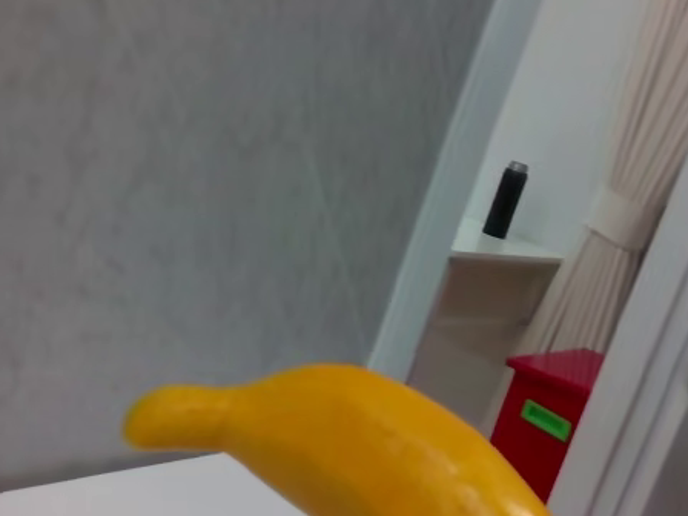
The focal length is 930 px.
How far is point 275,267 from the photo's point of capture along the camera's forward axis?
676 mm

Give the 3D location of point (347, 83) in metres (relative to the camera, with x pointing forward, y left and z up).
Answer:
(0.654, -0.003, 0.122)

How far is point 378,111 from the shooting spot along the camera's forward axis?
0.69m

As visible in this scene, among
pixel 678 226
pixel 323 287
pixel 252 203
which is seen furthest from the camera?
pixel 678 226

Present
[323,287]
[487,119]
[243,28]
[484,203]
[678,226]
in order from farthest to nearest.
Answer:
[484,203], [678,226], [487,119], [323,287], [243,28]

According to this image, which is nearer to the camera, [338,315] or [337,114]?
[337,114]

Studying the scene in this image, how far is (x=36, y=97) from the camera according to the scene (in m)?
0.49

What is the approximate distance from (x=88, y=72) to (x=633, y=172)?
1780 mm

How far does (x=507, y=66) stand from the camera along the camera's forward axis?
0.79 m

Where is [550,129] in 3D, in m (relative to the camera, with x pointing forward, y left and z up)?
(2.282, -0.494, 0.309)

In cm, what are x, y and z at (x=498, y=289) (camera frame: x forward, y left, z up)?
(216.2, -35.0, -7.1)

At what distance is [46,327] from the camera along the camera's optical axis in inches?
21.67

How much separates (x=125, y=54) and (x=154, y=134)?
5.4 centimetres

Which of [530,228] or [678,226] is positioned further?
[530,228]

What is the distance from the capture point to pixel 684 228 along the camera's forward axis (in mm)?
1342

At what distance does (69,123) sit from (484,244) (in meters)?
1.72

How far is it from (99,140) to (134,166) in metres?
0.03

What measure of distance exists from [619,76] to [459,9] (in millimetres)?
1534

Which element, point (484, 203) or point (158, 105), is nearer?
point (158, 105)

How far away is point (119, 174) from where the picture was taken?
1.781ft

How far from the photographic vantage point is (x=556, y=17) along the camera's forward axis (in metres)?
2.27

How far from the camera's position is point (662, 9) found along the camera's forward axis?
80.83 inches

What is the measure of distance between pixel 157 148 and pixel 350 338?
0.29 m
